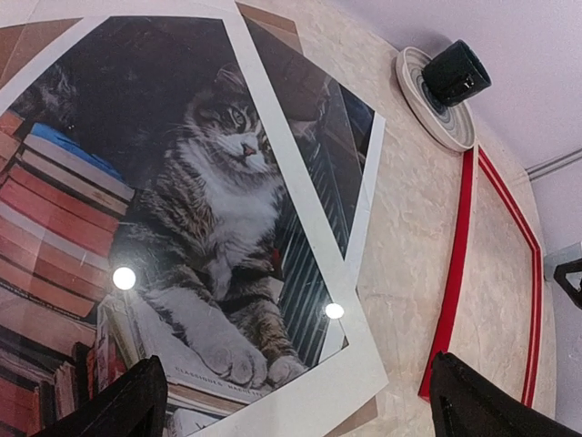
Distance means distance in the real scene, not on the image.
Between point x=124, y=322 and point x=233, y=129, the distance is 15 cm.
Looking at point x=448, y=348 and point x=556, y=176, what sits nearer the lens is point x=448, y=348.
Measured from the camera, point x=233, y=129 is 23 cm away.
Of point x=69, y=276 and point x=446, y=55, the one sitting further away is point x=446, y=55.
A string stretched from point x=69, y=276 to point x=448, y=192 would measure 42 cm.
